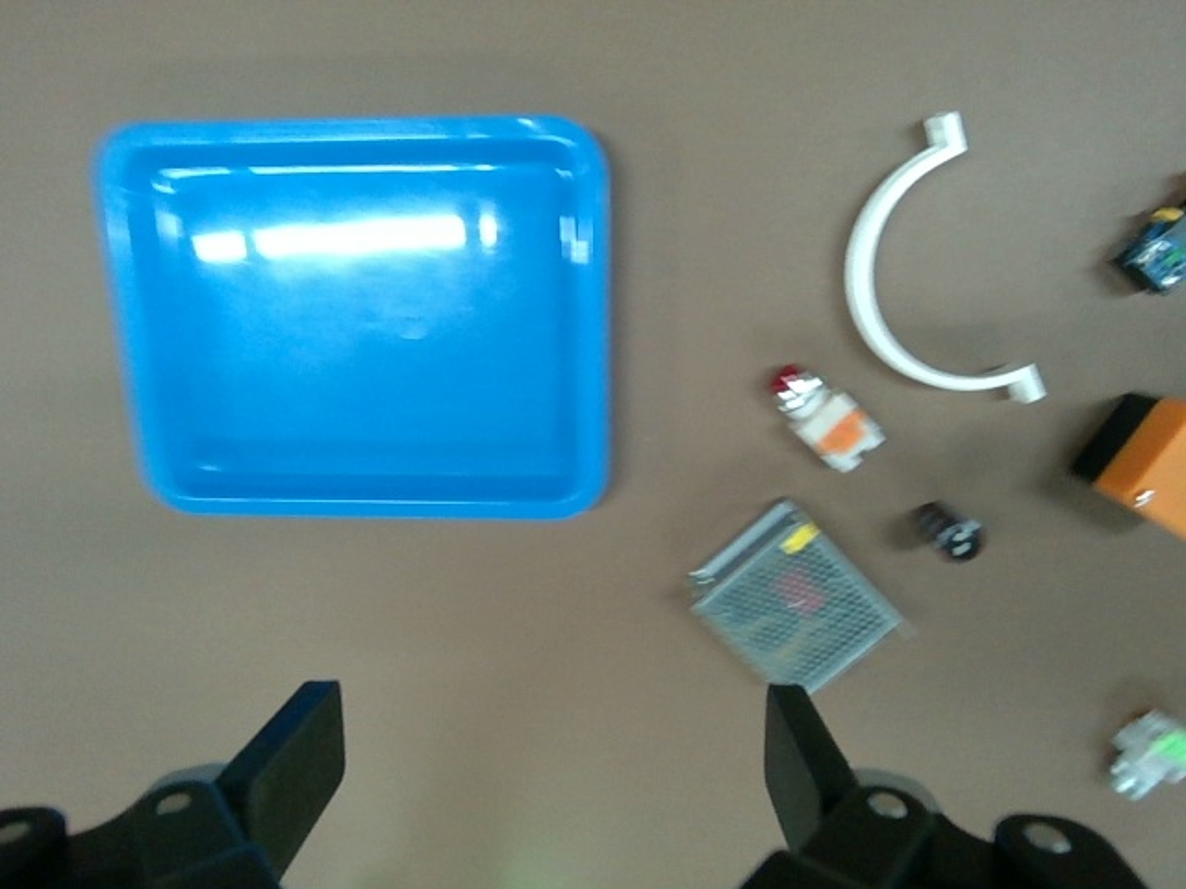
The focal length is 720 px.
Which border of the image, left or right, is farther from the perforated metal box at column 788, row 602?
Left.

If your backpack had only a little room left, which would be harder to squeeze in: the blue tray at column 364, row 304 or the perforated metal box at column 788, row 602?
The blue tray.

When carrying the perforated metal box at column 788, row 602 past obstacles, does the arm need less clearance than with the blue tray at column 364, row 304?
Yes.

